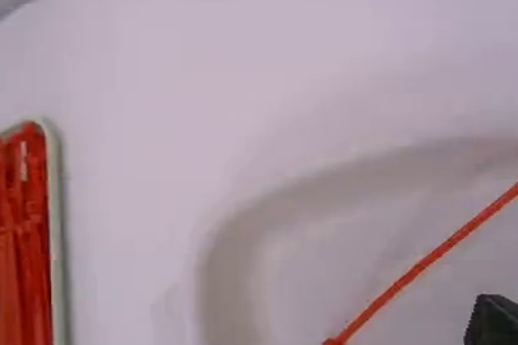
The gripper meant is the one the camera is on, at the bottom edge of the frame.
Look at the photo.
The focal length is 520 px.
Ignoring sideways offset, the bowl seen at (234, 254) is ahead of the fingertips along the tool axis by 150 mm.
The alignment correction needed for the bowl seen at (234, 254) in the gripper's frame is 4 mm to the right and 101 mm down.
